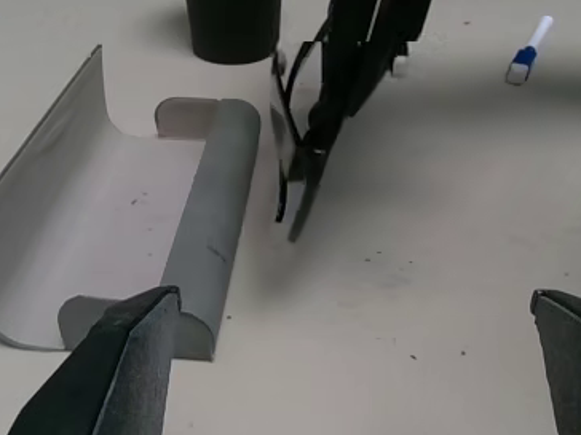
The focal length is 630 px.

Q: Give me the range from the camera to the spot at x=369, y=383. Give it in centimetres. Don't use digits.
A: twenty-two centimetres
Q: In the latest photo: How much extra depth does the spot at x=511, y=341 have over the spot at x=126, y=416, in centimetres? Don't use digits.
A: fifteen centimetres
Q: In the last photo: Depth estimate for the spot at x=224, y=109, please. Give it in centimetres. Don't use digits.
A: thirty-two centimetres
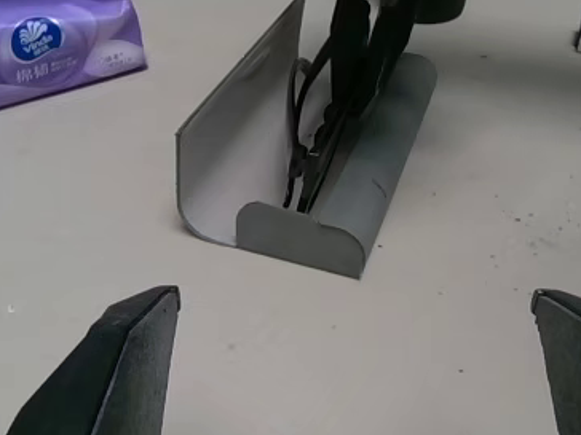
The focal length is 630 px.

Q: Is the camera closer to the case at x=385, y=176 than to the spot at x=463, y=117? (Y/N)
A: Y
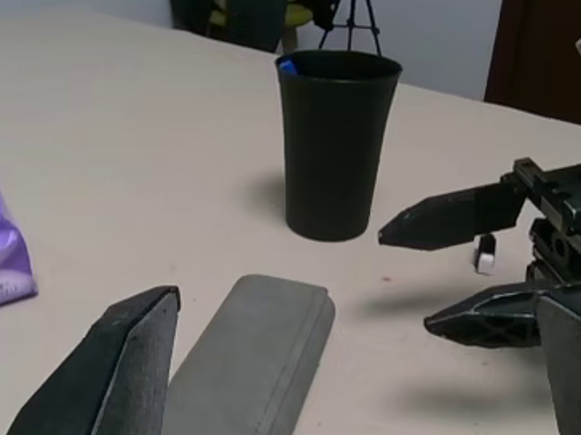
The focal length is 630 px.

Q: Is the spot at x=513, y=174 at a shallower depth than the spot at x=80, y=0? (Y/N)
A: Y
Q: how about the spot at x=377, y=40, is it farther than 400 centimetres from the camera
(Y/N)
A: N
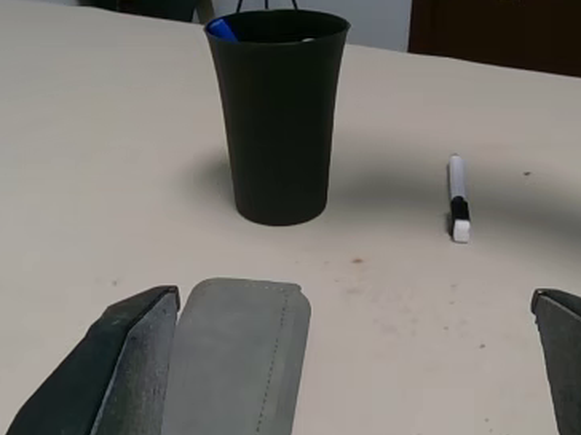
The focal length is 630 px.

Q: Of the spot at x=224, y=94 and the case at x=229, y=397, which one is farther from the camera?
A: the spot at x=224, y=94
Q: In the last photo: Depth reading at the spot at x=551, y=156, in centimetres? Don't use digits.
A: forty-six centimetres
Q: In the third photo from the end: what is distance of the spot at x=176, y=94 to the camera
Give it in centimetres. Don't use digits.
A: thirty-seven centimetres
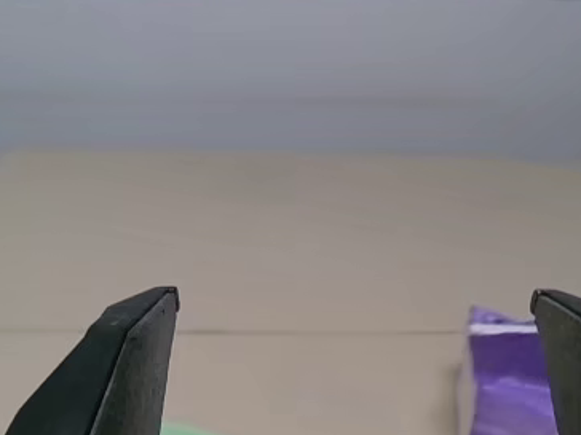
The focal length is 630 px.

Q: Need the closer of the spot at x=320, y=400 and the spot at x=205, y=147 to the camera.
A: the spot at x=320, y=400
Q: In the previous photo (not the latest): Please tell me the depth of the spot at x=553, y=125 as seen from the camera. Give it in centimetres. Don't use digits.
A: fifty-two centimetres
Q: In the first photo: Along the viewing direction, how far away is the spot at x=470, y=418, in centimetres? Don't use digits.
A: twenty-one centimetres
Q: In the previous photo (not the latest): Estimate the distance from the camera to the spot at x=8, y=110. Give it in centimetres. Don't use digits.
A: fifty-seven centimetres
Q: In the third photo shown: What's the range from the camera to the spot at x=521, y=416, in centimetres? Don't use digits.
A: twenty-nine centimetres
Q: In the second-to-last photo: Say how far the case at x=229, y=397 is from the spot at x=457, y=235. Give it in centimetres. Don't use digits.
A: nineteen centimetres
